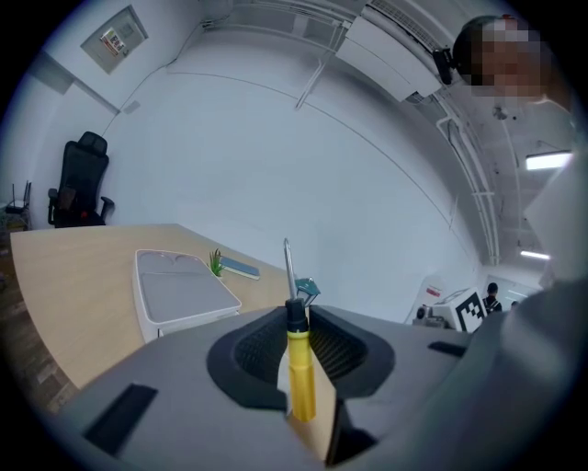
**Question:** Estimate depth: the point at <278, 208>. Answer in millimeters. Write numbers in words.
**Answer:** Nine hundred eighty-two millimetres

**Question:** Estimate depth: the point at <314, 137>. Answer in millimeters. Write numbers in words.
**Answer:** Nine hundred seventy-five millimetres

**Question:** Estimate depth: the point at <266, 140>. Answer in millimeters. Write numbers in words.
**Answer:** Nine hundred eighteen millimetres

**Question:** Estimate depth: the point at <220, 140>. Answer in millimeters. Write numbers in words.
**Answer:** Eight hundred fifty-seven millimetres

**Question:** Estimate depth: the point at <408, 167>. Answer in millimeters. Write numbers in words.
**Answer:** One thousand one hundred forty-nine millimetres

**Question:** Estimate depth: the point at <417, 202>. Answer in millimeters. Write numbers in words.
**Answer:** One thousand one hundred ninety-six millimetres

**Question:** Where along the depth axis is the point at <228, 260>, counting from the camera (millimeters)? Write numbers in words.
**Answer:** Six hundred ninety-one millimetres

